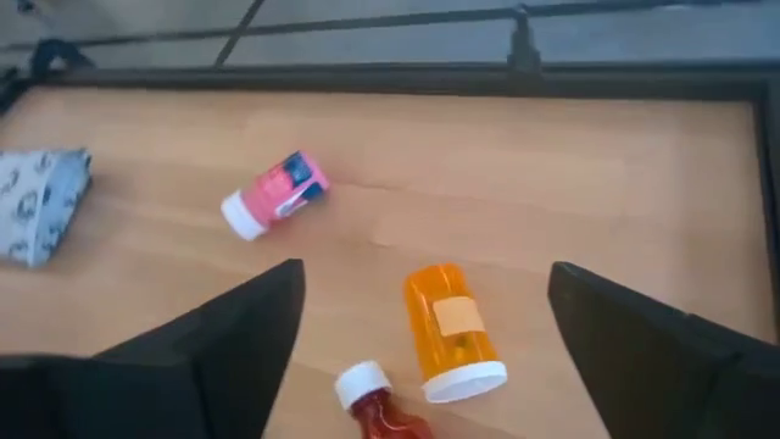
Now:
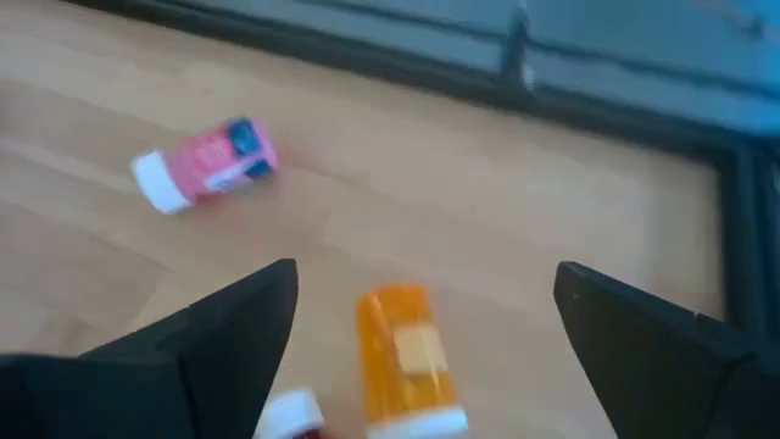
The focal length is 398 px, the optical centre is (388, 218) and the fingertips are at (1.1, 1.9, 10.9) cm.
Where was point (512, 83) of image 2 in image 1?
[521, 71]
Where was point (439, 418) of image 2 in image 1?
[480, 369]
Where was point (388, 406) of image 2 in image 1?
[438, 366]
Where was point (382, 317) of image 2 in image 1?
[421, 296]
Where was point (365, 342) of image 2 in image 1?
[413, 318]
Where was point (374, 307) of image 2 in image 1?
[414, 288]
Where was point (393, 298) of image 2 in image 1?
[429, 279]
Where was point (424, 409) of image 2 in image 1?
[468, 365]
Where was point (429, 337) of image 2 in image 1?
[465, 307]
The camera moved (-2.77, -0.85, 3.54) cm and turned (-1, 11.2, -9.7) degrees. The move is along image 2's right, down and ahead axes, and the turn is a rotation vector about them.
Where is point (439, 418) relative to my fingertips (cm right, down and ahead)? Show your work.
Same point in image 1: (480, 369)
Lens distortion: small
With the camera's turn undone = (480, 369) rotated by (1, -11.2, 9.7) degrees = (375, 365)
Parallax in x = 375 - 439 = -64 px
Pixels from centre = 375 - 388 = -13 px
Depth = (focal length · move right - pixels from centre · move ahead) / parallax = (398 · (-2.77) - (-13) · 3.54) / (-64) = (-1102.46 - (-46.02)) / (-64) = -1056.44 / (-64) = 16.5 cm
Right of the camera = (x - centre x) · depth / focal length = (439 - 388) · 16.5 / 398 = 2.1 cm
Down from the camera = (y - centre y) · depth / focal length = (418 - 218) · 16.5 / 398 = 8.3 cm
Offset = (right, down, depth) - fingertips = (2.1, 8.3, 16.5) - (1.1, 1.9, 10.9) = (1.0, 6.4, 5.6) cm
If I closed now, would that point be between the fingertips? no
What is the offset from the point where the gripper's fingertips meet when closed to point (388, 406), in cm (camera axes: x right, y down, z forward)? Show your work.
Same point in image 1: (438, 366)
Lens distortion: small
With the camera's turn undone = (438, 366) rotated by (1, -11.2, 9.7) degrees = (335, 358)
Parallax in x = 335 - 388 = -53 px
Pixels from centre = 335 - 388 = -53 px
Depth = (focal length · move right - pixels from centre · move ahead) / parallax = (398 · (-2.77) - (-53) · 3.54) / (-53) = (-1102.46 - (-187.62)) / (-53) = -914.84 / (-53) = 17.3 cm
Right of the camera = (x - centre x) · depth / focal length = (388 - 388) · 17.3 / 398 = 0.0 cm
Down from the camera = (y - centre y) · depth / focal length = (406 - 218) · 17.3 / 398 = 8.2 cm
Offset = (right, down, depth) - fingertips = (0.0, 8.2, 17.3) - (1.1, 1.9, 10.9) = (-1.1, 6.3, 6.4) cm
If I closed now, would that point be between the fingertips? no
